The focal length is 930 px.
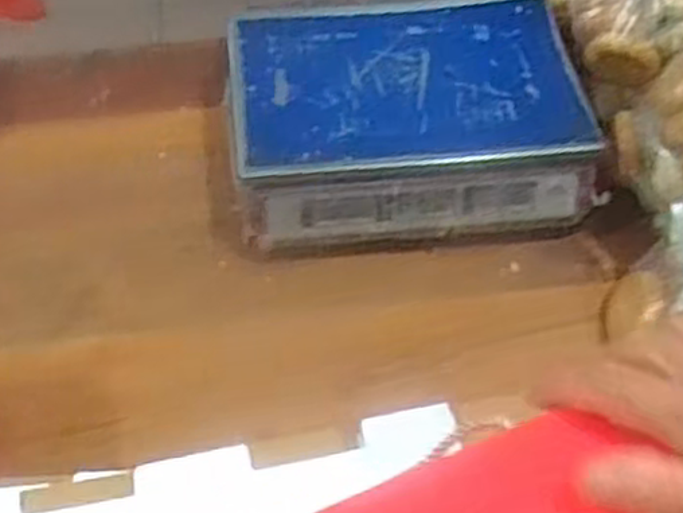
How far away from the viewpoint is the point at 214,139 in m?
1.020

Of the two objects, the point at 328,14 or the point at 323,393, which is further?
the point at 328,14

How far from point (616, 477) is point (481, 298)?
1.998ft

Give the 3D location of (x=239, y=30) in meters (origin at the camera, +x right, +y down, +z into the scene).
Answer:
(-0.106, -0.236, 0.967)

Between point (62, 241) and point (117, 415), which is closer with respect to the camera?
point (117, 415)

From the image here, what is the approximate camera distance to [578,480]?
0.302 m

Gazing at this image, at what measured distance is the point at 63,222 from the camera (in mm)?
944

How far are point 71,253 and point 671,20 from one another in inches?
24.36

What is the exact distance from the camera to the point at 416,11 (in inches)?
40.13

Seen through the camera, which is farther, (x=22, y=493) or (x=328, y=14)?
(x=328, y=14)

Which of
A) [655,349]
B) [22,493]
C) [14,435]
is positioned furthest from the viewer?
[14,435]

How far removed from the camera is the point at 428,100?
35.82 inches

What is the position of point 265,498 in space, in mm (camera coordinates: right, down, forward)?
(-49, 154, 592)

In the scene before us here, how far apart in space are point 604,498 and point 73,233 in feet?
2.410

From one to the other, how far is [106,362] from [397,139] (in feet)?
1.113

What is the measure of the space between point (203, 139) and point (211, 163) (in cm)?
4.2

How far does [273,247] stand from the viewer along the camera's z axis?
896 mm

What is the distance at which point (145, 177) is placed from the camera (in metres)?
0.983

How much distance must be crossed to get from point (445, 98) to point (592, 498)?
2.142 feet

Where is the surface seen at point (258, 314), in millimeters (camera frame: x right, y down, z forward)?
(-78, 54, 876)

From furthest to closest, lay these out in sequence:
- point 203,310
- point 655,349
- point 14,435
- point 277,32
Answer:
point 277,32 > point 203,310 > point 14,435 > point 655,349

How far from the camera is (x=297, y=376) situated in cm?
85.5

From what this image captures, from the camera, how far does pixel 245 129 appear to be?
0.870 meters
